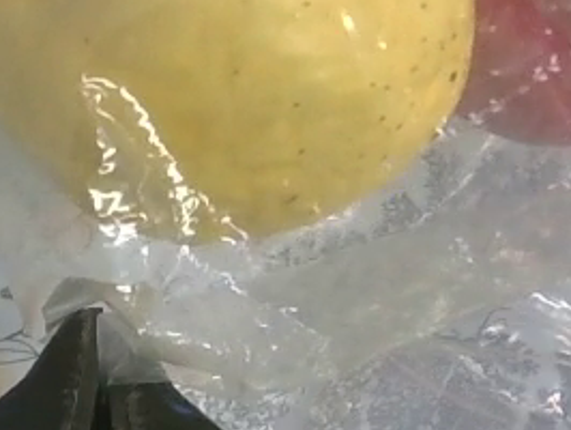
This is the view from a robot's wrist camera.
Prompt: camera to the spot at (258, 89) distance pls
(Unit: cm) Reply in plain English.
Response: Close to 10.2 cm.

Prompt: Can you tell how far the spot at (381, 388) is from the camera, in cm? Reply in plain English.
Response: Estimated at 23.9 cm.

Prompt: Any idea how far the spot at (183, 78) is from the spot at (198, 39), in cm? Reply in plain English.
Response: My estimate is 0.5 cm.

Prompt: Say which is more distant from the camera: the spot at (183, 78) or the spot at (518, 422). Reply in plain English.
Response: The spot at (518, 422) lies farther out.

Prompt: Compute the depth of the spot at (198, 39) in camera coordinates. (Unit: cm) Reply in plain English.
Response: Depth: 9.7 cm.

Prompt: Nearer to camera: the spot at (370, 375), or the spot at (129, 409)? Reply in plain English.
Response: The spot at (129, 409) is the nearer one.

